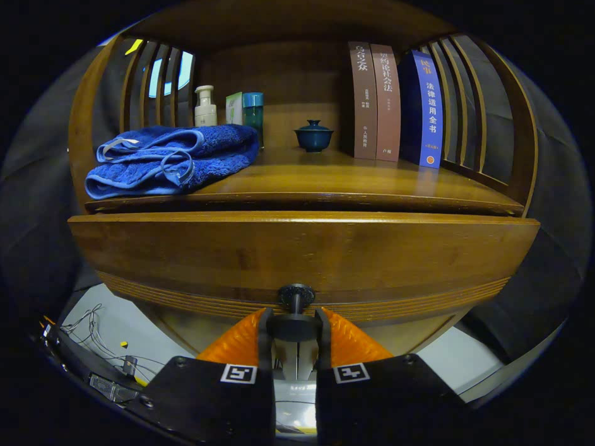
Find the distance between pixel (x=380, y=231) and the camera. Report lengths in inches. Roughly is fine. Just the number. 4
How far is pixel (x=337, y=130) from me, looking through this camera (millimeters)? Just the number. 425
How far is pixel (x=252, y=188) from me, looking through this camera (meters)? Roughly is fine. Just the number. 0.15
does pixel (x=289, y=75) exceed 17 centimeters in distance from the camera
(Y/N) Y
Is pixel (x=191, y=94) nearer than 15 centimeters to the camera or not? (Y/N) N
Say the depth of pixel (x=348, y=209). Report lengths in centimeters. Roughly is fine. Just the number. 14
